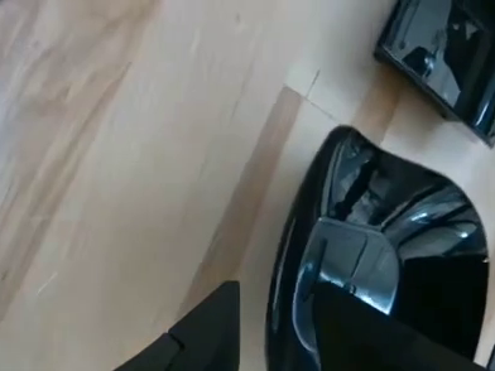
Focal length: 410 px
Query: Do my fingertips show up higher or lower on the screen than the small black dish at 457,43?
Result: lower
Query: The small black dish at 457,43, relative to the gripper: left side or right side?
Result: right
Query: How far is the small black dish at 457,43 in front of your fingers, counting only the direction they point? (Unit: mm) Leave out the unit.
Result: 70
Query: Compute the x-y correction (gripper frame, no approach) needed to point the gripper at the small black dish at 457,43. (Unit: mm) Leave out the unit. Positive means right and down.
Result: 70, -70
